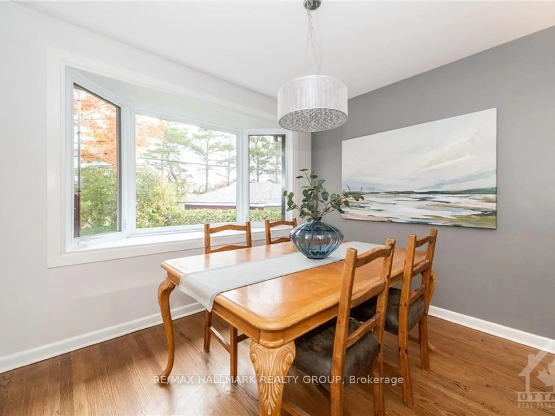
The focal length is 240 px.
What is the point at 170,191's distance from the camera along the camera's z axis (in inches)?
115

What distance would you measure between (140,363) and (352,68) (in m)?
3.11

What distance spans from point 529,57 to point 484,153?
2.55 feet

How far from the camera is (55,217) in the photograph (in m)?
1.77

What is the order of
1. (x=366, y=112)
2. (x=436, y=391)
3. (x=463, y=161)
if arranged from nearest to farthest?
(x=436, y=391) → (x=463, y=161) → (x=366, y=112)

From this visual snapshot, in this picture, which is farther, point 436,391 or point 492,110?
point 492,110

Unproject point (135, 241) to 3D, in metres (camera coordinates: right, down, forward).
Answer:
(-1.38, 0.33, 2.37)

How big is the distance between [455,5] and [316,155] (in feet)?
7.03

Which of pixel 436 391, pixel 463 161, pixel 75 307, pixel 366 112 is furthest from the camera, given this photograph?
pixel 366 112

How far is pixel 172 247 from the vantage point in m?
2.36

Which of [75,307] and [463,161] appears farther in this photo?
[463,161]

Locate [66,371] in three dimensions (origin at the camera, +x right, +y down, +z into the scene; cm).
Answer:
(-141, 109, 163)

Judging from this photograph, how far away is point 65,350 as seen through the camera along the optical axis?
181 centimetres

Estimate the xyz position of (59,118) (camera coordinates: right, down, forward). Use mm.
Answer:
(-1584, -653, 1775)

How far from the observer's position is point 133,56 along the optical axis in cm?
214

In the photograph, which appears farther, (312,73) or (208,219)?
(208,219)

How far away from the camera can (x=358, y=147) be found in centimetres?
303

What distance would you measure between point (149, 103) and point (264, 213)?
192cm

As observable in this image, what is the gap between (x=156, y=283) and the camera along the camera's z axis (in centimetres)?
228

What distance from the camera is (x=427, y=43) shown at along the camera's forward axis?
2029 mm

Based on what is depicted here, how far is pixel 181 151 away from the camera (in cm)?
301

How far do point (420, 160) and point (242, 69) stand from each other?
80.5 inches

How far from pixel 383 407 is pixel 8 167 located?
267 centimetres
